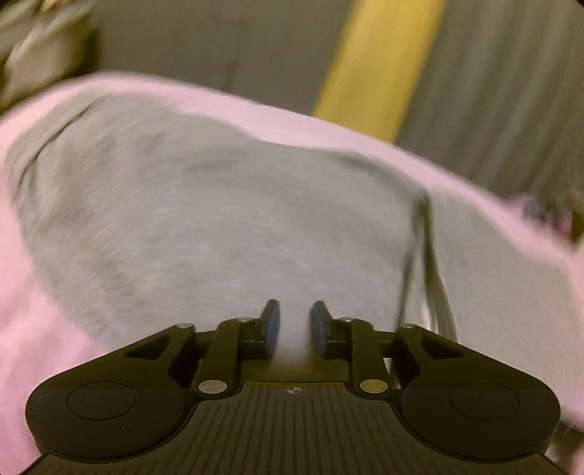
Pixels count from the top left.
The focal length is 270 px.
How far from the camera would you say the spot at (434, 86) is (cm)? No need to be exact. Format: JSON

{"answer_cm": 76}

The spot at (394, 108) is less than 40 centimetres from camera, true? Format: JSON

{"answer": false}

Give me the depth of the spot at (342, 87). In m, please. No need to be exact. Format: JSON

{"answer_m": 0.83}

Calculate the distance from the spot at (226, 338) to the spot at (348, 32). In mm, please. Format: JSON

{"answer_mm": 968}

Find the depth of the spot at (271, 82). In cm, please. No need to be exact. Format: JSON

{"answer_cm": 87}

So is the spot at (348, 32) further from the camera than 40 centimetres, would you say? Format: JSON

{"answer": true}

